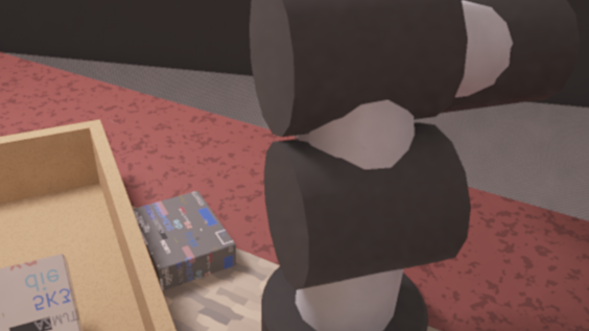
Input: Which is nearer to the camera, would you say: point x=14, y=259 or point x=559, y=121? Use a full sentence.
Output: Comparing how far point x=14, y=259 and point x=559, y=121 are from the camera, the nearer is point x=14, y=259.
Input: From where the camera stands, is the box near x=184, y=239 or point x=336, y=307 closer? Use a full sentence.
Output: Of the box near x=184, y=239 and point x=336, y=307, the camera is closer to point x=336, y=307.
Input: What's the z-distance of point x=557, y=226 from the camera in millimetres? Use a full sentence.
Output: Point x=557, y=226 is at a depth of 616 mm.
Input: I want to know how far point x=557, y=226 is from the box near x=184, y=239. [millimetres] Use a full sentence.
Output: A string stretched from point x=557, y=226 to the box near x=184, y=239 would measure 387 mm.
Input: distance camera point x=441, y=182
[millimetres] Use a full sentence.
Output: The distance from the camera to point x=441, y=182 is 371 mm.
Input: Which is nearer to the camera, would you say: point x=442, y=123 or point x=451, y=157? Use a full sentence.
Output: Between point x=451, y=157 and point x=442, y=123, the nearer to the camera turns out to be point x=451, y=157.
